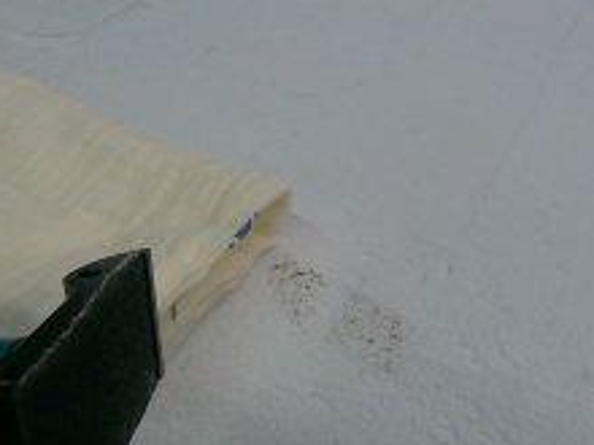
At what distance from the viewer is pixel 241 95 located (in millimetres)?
262

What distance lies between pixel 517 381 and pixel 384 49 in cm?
18.4

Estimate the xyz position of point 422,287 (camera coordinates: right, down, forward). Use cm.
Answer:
(4.1, 2.1, 18.7)

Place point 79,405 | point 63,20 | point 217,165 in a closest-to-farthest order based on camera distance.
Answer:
point 79,405 < point 217,165 < point 63,20

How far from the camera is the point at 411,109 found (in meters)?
0.257

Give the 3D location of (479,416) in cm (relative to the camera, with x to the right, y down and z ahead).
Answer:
(5.0, 5.3, 15.6)

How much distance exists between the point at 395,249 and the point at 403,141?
60 millimetres

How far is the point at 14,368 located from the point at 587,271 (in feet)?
0.598

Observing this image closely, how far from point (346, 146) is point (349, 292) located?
0.073 metres

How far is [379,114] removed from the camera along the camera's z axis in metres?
0.253

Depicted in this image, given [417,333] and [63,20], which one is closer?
[417,333]

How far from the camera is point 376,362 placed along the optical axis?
16.8 cm

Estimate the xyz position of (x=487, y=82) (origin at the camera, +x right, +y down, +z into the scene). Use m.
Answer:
(0.089, -0.065, 0.273)

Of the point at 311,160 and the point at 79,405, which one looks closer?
the point at 79,405

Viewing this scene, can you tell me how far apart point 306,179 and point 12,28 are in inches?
7.04

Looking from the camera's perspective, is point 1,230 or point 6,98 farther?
point 6,98

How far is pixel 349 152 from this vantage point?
235mm

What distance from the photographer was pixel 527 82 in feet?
0.897

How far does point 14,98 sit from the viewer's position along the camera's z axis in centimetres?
23.1

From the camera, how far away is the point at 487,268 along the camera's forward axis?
0.634 feet

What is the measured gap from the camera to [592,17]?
1.052 feet

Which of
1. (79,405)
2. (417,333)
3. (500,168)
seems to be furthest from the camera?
(500,168)
